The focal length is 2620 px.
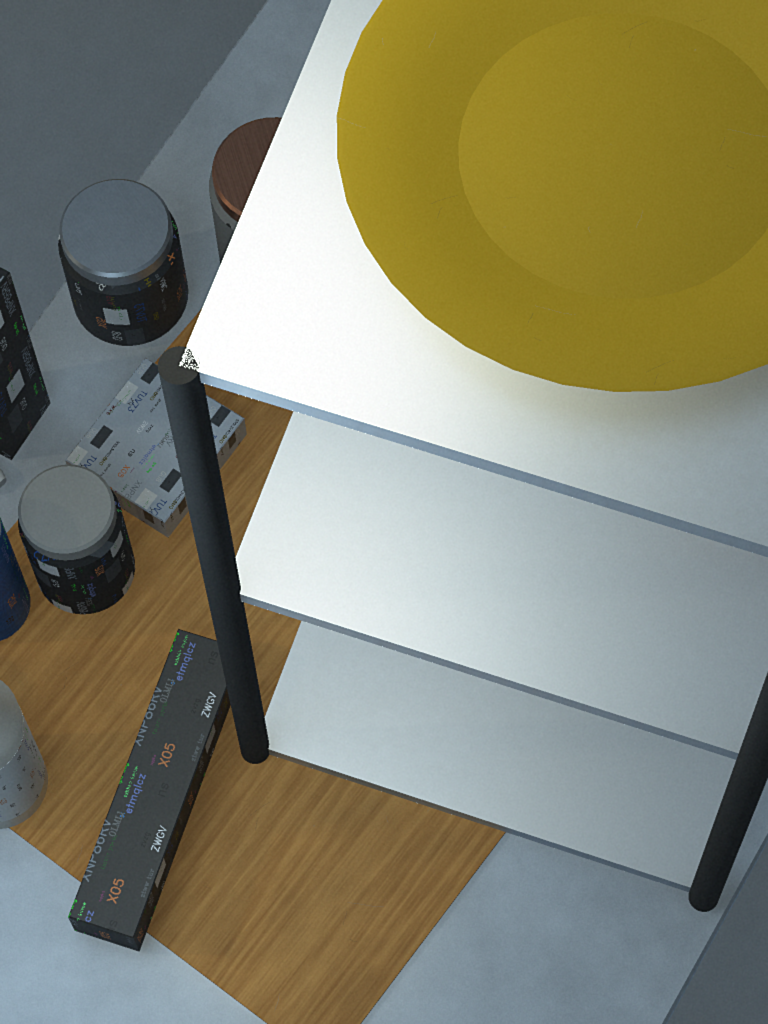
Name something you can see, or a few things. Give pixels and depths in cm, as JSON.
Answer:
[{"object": "box", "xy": [148, 449], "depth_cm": 169.4}]

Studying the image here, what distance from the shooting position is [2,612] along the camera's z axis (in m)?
1.632

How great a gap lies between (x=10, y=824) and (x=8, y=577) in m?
0.154

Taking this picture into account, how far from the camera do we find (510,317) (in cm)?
113.0

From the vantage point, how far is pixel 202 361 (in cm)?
114.0

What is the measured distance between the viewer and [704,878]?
153.5 centimetres

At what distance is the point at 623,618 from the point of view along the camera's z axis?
4.513 ft

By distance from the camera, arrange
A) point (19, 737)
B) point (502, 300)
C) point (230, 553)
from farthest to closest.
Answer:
point (19, 737), point (230, 553), point (502, 300)

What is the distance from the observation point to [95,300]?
5.566ft

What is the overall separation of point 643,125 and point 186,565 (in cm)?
60.6

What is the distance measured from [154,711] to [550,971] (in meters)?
0.289

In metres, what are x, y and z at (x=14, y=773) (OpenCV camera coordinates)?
(-0.219, 0.155, 1.551)

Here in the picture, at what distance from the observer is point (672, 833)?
1606 mm

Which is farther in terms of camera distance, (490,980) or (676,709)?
(490,980)

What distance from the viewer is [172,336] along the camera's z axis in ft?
5.771

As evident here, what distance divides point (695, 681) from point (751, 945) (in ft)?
3.430

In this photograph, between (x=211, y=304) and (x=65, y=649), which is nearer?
(x=211, y=304)

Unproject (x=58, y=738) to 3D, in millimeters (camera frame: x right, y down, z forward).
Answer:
(-205, 142, 1647)
